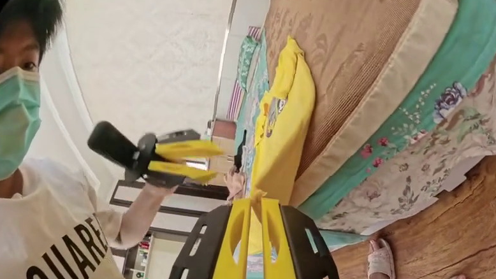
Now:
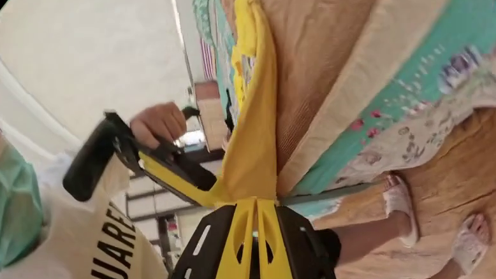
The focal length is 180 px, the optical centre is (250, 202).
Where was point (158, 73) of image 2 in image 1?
[187, 96]
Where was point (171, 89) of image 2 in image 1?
[194, 116]
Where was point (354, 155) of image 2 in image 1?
[358, 183]
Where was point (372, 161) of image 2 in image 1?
[372, 196]
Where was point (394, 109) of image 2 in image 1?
[398, 138]
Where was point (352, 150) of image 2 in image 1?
[357, 178]
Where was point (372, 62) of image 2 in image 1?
[386, 89]
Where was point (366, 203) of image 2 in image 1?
[350, 264]
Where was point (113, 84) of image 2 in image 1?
[145, 89]
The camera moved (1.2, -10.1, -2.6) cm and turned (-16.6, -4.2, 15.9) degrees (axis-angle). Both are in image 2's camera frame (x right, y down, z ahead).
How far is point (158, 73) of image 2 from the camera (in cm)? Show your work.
Match in image 1: (187, 96)
Lens distortion: too large to triangulate
Depth by eye ≈ 200.7 cm
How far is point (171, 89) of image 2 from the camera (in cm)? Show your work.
Match in image 1: (194, 116)
Lens distortion: too large to triangulate
Depth by eye ≈ 237.2 cm
